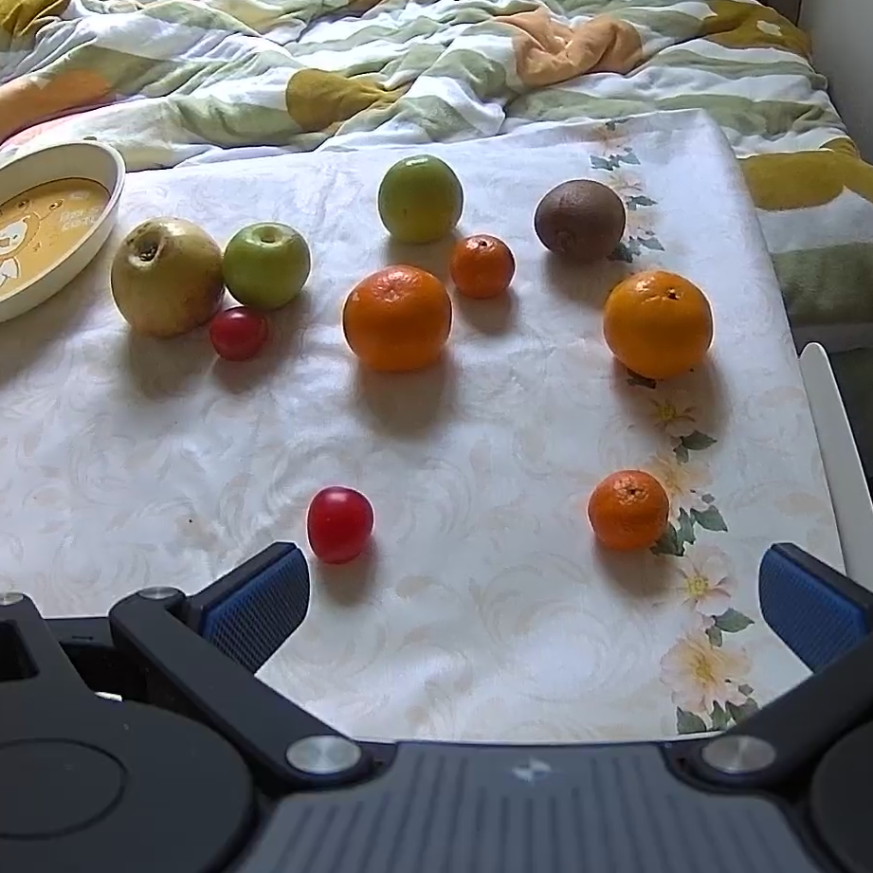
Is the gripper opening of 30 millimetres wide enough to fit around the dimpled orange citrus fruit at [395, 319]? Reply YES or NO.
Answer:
NO
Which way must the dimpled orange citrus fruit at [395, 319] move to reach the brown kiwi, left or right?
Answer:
right
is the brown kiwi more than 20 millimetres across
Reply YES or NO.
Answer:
YES
